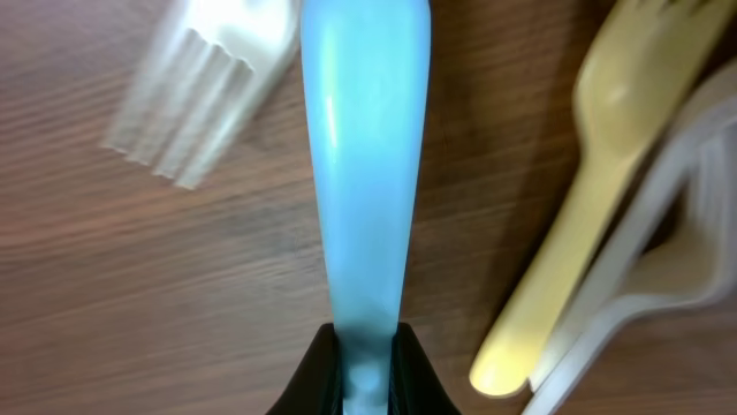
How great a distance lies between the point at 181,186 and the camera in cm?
11.6

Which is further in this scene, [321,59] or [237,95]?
[237,95]

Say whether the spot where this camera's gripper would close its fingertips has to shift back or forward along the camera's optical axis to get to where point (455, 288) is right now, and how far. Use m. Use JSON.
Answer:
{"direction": "forward", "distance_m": 0.036}

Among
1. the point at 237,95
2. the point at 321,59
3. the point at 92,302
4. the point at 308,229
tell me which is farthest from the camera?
the point at 92,302

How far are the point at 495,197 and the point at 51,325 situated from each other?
18.0 cm

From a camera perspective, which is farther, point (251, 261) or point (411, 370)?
point (251, 261)

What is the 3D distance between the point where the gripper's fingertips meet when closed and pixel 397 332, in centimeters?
1.4

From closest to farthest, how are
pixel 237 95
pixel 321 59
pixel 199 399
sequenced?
pixel 321 59
pixel 237 95
pixel 199 399

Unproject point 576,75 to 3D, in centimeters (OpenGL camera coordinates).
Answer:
(5.3, 3.4, -9.4)

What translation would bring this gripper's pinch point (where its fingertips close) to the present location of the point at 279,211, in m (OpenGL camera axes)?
(-0.027, 0.033, -0.024)

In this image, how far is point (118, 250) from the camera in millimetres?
130

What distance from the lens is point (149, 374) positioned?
0.164m

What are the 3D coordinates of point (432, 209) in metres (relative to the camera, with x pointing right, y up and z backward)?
(0.020, 0.000, -0.116)

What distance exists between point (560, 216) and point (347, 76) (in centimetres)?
7.9

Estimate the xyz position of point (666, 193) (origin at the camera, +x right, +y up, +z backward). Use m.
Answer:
(0.086, 0.004, -0.106)

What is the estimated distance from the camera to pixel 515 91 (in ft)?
0.319

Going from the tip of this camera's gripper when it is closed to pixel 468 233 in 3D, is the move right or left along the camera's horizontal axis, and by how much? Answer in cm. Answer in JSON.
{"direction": "right", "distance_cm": 3.3}

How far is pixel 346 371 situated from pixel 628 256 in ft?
0.303

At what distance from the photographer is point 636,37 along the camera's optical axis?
0.086 m

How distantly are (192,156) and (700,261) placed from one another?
0.519 ft

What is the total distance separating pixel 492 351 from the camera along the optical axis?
0.137 m

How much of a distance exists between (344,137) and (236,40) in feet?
0.151

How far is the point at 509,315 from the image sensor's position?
0.128m

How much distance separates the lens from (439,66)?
0.312 ft

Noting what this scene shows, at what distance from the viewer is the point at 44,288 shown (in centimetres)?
14.1

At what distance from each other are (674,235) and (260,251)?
132 millimetres
